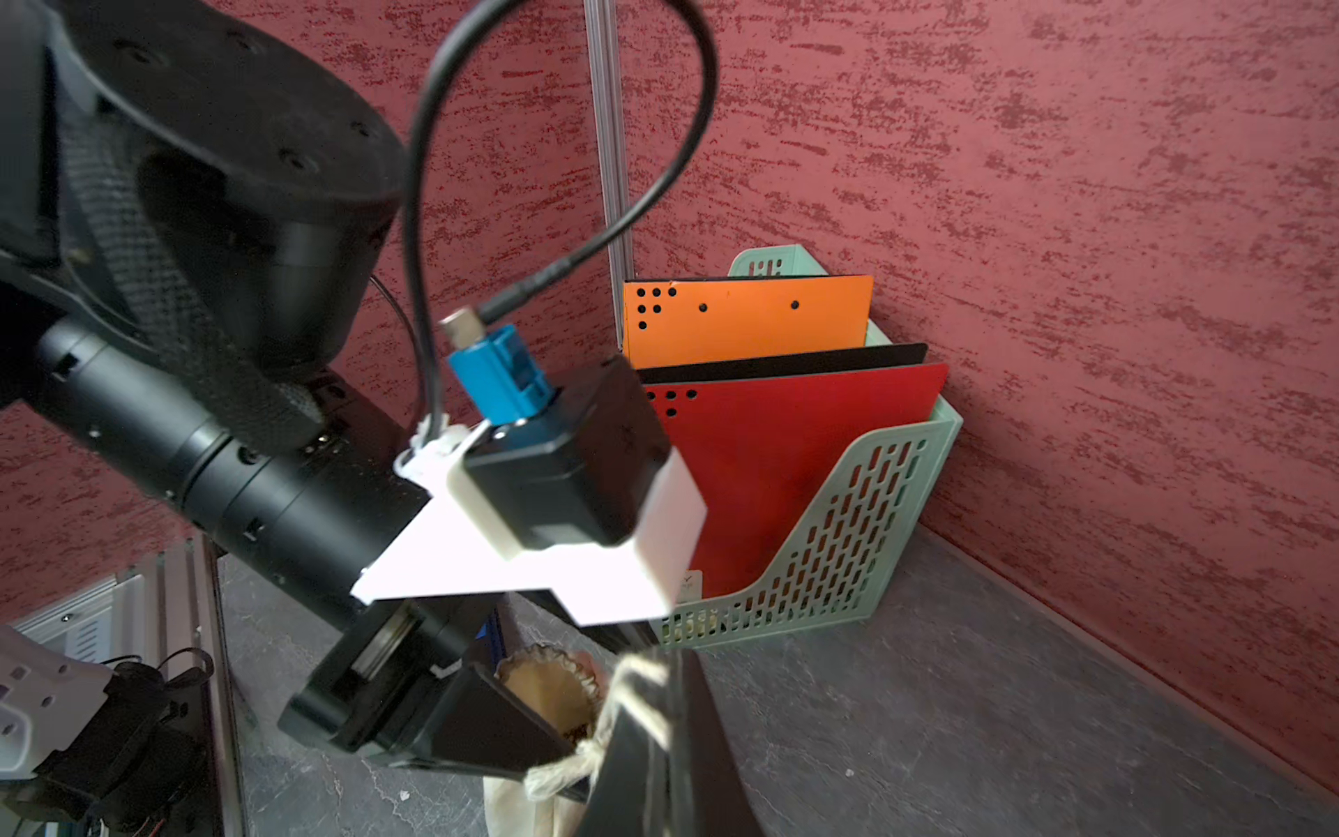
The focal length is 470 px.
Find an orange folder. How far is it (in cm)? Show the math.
Location: (690, 321)
Opposite edges: (624, 325), (868, 315)
Apparent size = sqrt((868 - 624)^2 + (325 - 315)^2) = 244 px
Actual size ≈ 23.4 cm
Depth = focal length * actual size / apparent size = 470 * 23.4 / 244 = 45.1 cm
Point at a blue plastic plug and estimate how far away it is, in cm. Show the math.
Location: (504, 381)
Opposite edges: (471, 398), (532, 360)
Apparent size = sqrt((532 - 471)^2 + (398 - 360)^2) = 72 px
Actual size ≈ 1.4 cm
Depth = focal length * actual size / apparent size = 470 * 1.4 / 72 = 9.1 cm
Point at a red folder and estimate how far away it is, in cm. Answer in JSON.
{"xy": [764, 431], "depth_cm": 35.6}
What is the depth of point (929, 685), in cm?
47.2
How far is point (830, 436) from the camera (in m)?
0.36
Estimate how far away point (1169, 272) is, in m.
0.36
